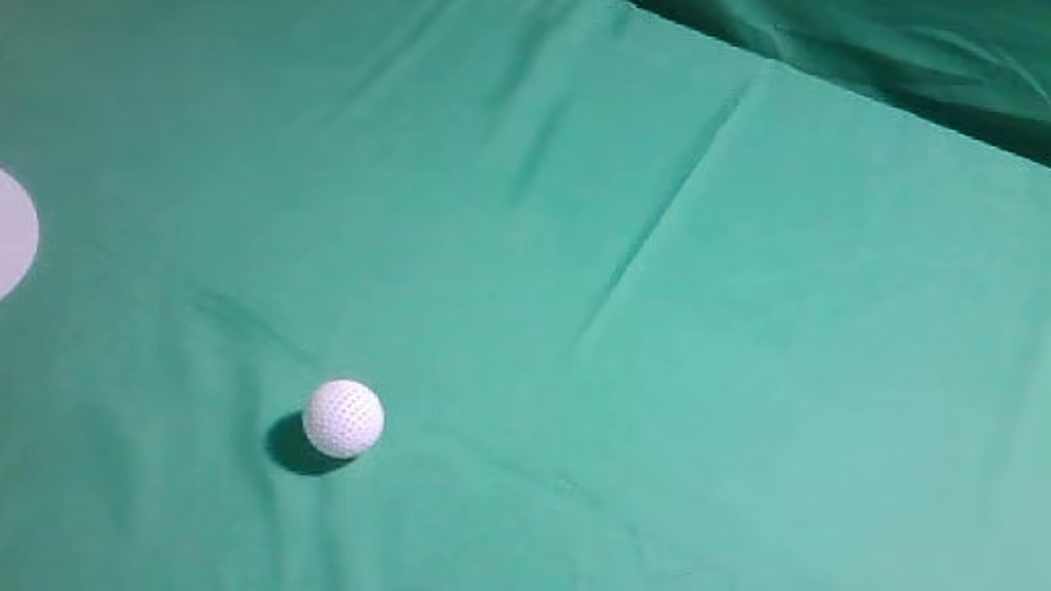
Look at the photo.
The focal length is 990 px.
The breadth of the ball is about 4.0 cm.
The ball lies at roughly 50.4 cm from the camera.
